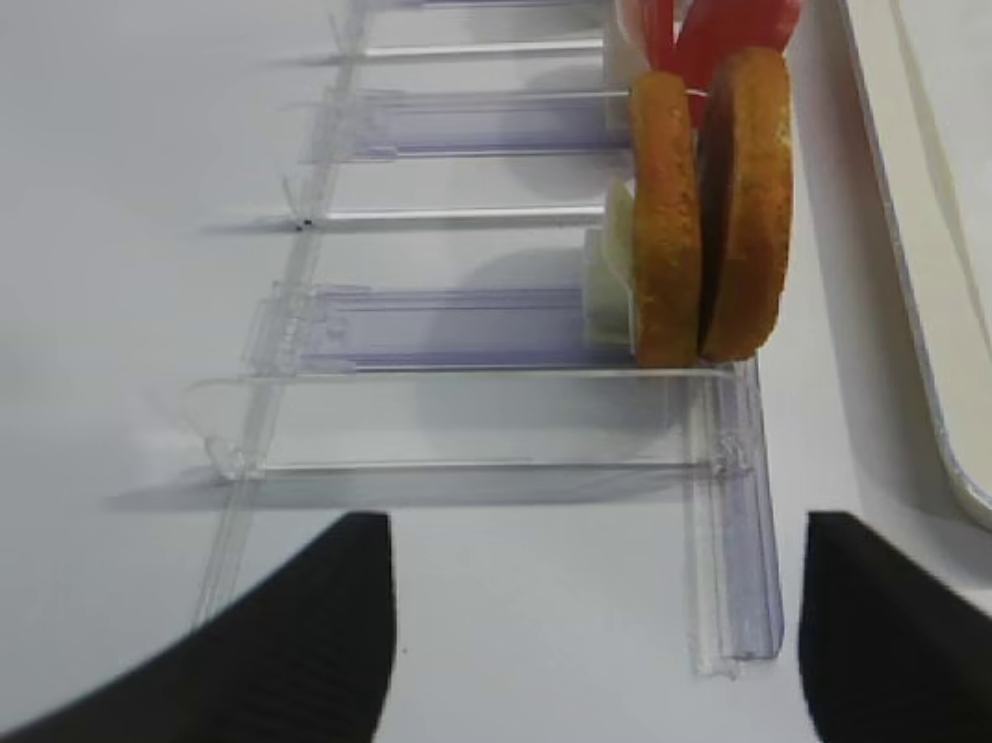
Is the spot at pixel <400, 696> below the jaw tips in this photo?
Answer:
Yes.
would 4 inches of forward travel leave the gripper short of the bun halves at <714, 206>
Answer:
Yes.
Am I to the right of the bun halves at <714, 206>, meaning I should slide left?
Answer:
No.
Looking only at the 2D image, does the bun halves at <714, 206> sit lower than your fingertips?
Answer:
No.
